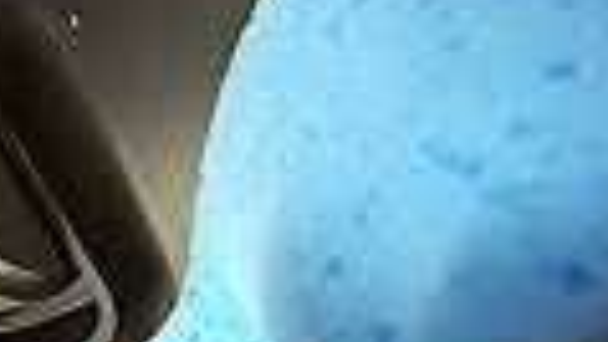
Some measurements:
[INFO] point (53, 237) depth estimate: 9.7 inches
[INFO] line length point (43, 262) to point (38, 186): 1.7 inches
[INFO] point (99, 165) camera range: 10.4 inches
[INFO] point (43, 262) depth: 9.3 inches
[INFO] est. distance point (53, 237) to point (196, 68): 5.1 inches
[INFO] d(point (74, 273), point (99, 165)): 2.6 inches
